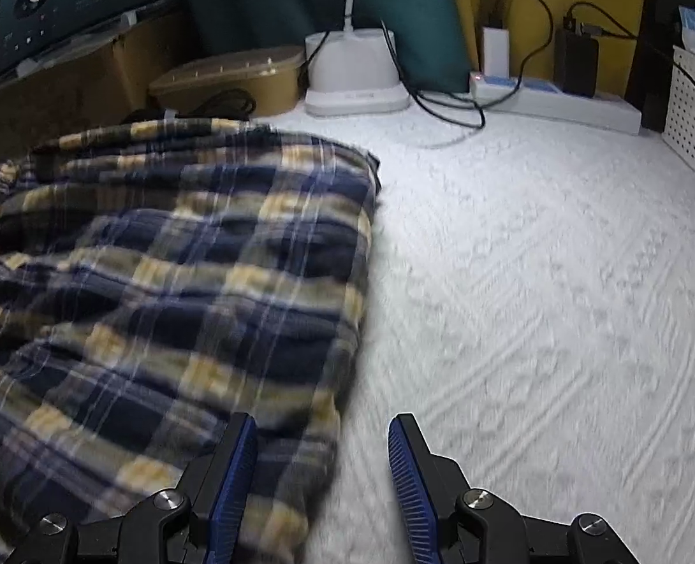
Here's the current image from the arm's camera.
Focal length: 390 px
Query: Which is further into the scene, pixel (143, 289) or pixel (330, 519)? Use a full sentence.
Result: Of pixel (143, 289) and pixel (330, 519), the one sitting further away is pixel (143, 289).
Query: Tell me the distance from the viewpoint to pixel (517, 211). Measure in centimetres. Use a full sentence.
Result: Looking through the camera, pixel (517, 211) is about 21.9 cm away.
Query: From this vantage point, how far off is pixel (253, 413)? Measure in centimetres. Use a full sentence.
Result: Seen from the camera, pixel (253, 413) lies at a depth of 11.7 cm.
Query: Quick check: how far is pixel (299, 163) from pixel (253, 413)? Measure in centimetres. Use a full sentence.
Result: A straight line from pixel (299, 163) to pixel (253, 413) would be 13.1 cm long.
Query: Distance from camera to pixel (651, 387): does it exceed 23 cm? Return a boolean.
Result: false
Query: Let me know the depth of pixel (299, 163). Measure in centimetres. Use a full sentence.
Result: From where the picture was taken, pixel (299, 163) is about 19.7 cm away.
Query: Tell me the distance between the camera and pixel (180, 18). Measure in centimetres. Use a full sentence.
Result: As far as I can tell, pixel (180, 18) is 38.6 cm from the camera.
